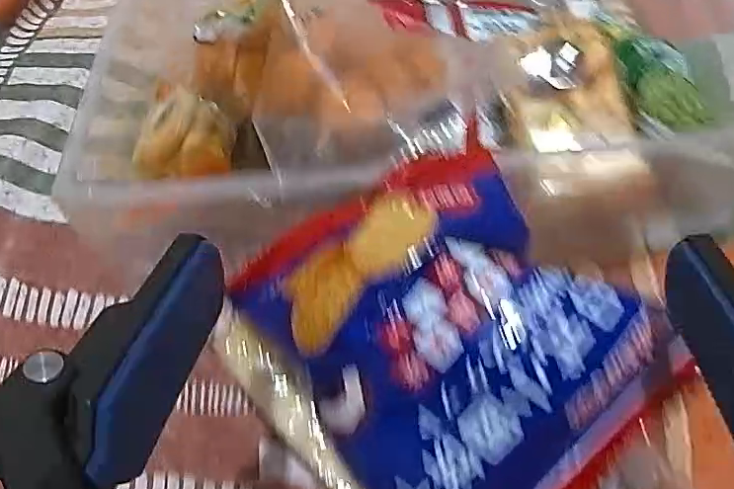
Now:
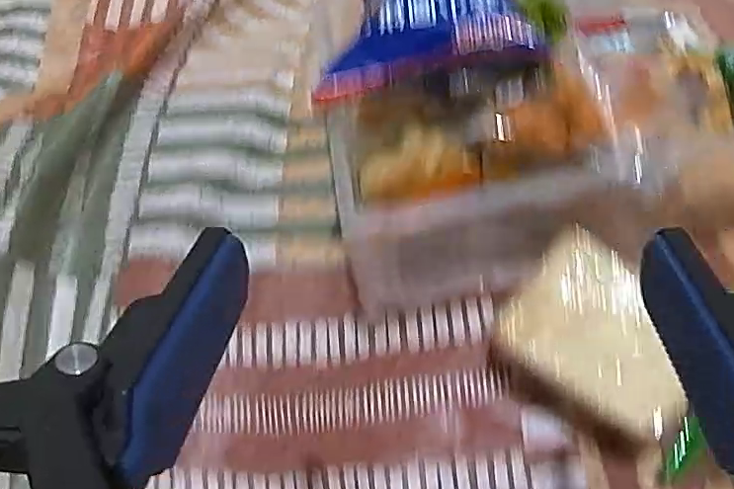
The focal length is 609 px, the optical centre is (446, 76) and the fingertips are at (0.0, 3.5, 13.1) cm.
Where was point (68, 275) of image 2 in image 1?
out of view
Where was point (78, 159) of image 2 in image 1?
out of view
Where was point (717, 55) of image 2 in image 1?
[623, 42]
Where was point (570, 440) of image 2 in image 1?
[310, 487]
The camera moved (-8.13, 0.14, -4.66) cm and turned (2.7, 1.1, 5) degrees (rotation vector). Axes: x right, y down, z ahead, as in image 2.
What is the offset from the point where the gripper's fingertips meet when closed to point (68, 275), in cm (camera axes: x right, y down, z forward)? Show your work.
Same point in image 1: out of view, so can't triangulate
Depth by eye ≈ 24.7 cm
Right of the camera ≈ -18.7 cm
Down from the camera ≈ 9.8 cm
Offset = (right, down, depth) − fingertips = (-18.7, 9.8, 24.7) − (0.0, 3.5, 13.1) = (-18.7, 6.3, 11.6) cm
Between the fingers? no
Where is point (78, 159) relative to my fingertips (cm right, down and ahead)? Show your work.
Same point in image 1: out of view, so can't triangulate
Depth by eye ≈ 28.0 cm
Right of the camera ≈ -19.6 cm
Down from the camera ≈ 4.4 cm
Offset = (right, down, depth) − fingertips = (-19.6, 4.4, 28.0) − (0.0, 3.5, 13.1) = (-19.6, 0.9, 14.9) cm
Between the fingers? no
